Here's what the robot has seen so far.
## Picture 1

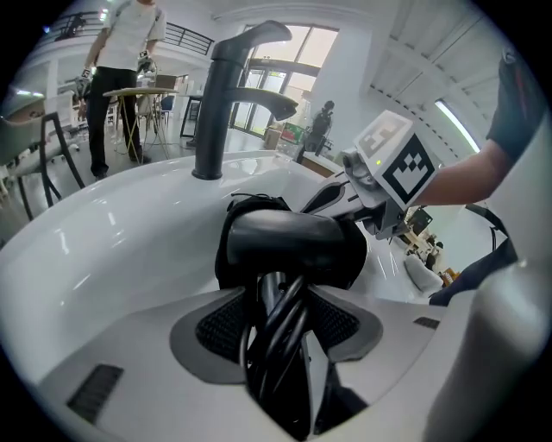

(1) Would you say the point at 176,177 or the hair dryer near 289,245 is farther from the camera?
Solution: The point at 176,177 is the farther one.
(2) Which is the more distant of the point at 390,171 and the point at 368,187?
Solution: The farther one is the point at 368,187.
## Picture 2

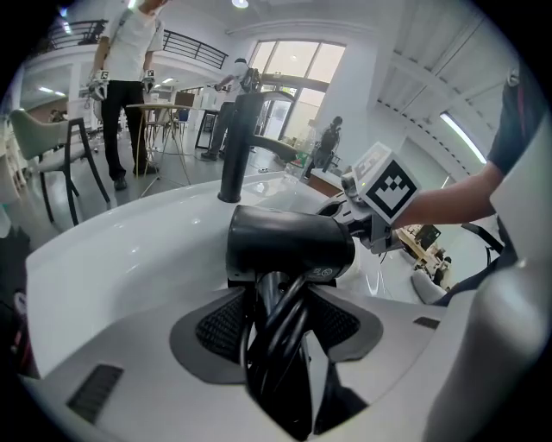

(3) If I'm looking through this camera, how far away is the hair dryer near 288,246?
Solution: 4.1in from the camera.
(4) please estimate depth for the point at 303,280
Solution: It's about 4.0in away.
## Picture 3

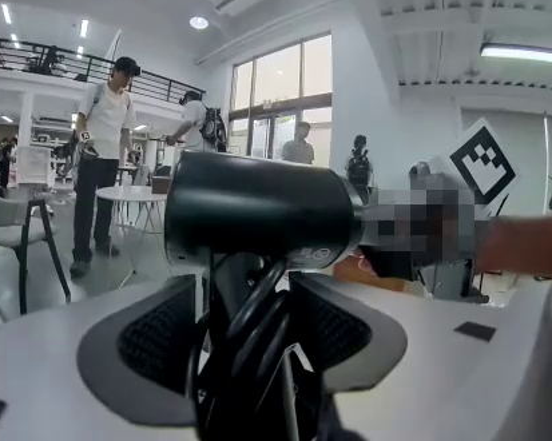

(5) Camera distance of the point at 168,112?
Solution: Close to 169.4in.
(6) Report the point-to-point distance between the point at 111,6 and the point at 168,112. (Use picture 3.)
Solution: They're about 123.1in apart.
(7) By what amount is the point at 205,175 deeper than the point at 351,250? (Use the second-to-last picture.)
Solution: Estimated 46.7in.
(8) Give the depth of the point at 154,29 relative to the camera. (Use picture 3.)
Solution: That's 120.2in.
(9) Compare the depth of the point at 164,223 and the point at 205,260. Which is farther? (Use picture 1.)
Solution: I think the point at 205,260.
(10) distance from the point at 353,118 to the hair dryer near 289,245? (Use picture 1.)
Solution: Roughly 147.7in in a straight line.
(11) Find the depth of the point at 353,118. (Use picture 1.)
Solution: Depth: 88.5in.
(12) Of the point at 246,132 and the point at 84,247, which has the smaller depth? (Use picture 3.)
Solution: The point at 84,247.
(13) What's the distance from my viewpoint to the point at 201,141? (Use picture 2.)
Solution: Its depth is about 81.3in.
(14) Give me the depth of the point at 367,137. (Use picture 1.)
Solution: It's roughly 4.4in from the lens.
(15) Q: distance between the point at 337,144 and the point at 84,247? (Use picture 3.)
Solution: Close to 154.9in.
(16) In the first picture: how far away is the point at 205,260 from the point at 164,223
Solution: Roughly 3.2in in a straight line.
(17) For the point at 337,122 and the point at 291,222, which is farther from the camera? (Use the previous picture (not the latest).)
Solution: The point at 337,122.
